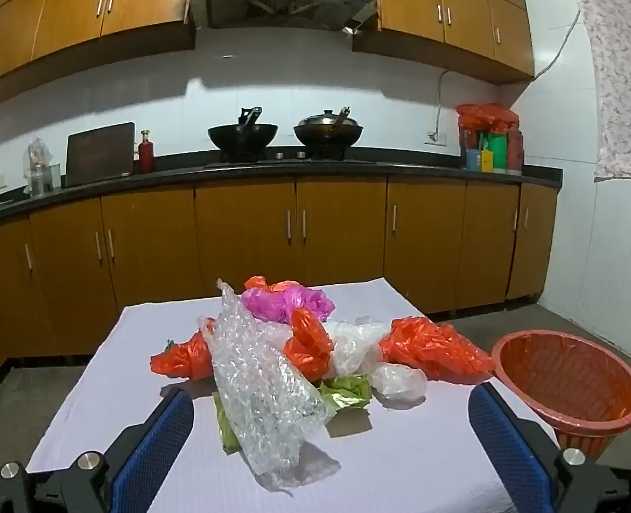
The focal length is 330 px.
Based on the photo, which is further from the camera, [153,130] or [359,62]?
[359,62]

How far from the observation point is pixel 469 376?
14.37 inches

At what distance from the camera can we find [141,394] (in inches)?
13.71

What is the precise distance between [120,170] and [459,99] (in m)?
2.043

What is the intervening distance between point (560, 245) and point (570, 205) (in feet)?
0.817

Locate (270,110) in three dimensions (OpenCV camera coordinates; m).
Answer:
(-0.246, -0.785, 1.640)

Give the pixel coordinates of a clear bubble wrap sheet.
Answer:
[263,391]

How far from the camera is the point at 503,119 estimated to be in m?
1.679

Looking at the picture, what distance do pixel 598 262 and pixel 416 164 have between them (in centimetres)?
120.2

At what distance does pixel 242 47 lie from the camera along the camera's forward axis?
4.968ft

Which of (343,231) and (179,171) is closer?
(179,171)

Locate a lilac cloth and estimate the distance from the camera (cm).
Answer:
[236,509], 20.8 cm

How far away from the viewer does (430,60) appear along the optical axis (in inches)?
65.89

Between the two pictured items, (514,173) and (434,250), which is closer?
(434,250)

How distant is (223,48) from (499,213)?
1.677m

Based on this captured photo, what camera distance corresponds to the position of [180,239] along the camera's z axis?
1.174m

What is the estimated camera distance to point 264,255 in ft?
4.150

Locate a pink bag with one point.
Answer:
(287,303)

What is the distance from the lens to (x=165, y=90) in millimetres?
1480

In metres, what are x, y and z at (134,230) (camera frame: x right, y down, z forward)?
(-0.683, -0.115, 1.118)
